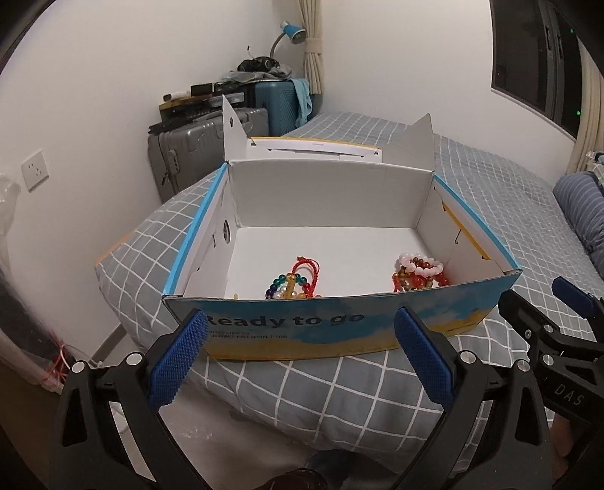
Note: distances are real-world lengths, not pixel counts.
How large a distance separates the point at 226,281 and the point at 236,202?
126 millimetres

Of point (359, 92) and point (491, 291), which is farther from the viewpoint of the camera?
point (359, 92)

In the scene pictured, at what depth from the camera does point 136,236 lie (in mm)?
361

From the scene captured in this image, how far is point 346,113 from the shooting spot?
1.125m

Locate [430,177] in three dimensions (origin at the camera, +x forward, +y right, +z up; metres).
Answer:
(0.328, 0.215, 0.116)

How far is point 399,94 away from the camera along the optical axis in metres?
0.965

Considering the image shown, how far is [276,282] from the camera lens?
28.7 cm

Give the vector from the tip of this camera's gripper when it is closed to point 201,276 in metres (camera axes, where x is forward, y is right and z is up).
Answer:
(0.075, -0.093, 0.008)

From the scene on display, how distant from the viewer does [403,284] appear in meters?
0.292

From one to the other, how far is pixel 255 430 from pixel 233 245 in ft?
2.041

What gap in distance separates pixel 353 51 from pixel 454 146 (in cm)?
74.5

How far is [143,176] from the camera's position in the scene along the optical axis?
2.209 ft

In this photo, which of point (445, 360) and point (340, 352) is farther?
point (340, 352)

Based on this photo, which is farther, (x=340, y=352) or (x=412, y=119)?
(x=412, y=119)

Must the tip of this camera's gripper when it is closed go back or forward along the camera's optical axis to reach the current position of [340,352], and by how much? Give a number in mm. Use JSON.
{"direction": "forward", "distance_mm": 83}

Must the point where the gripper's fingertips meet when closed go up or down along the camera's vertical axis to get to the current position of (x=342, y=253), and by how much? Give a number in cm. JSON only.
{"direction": "up", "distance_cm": 2.5}

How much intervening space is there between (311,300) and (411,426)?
0.602ft

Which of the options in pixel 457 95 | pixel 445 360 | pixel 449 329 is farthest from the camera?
pixel 457 95

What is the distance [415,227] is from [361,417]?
33.6cm

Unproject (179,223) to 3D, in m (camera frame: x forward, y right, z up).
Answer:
(0.370, -0.214, 0.042)

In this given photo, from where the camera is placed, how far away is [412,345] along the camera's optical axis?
8.6cm

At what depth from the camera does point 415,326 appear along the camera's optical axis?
0.284ft

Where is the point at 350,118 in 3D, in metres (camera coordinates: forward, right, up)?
(1.071, 0.266, 0.682)

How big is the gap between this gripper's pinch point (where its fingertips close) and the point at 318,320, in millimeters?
38

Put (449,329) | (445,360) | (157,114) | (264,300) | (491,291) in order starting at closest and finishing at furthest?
(445,360) → (264,300) → (491,291) → (449,329) → (157,114)

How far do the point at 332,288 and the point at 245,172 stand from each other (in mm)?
199

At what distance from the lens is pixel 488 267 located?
0.699ft
